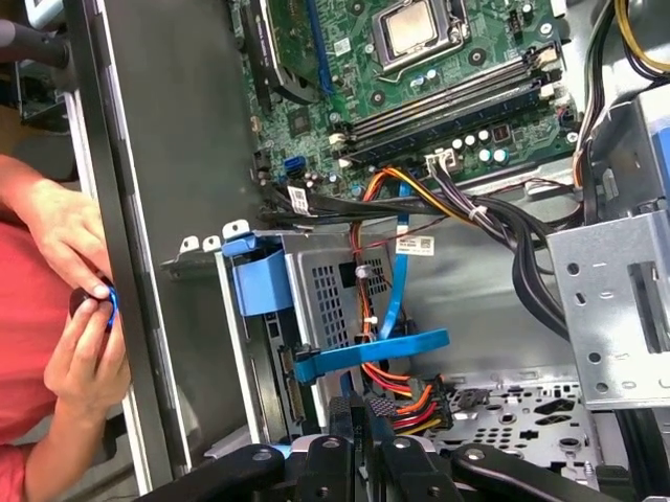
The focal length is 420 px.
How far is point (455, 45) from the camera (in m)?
0.291
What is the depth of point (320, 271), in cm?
23.6
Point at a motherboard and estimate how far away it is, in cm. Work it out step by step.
Pixel: (361, 86)
Edges: (248, 99), (571, 99)
Size in the image = 571 - 248 = 323 px
Physical size ≈ 26.0 cm
Depth = focal length · physical size / size in the image = 420 · 26.0 / 323 = 33.8 cm
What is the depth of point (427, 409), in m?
0.176
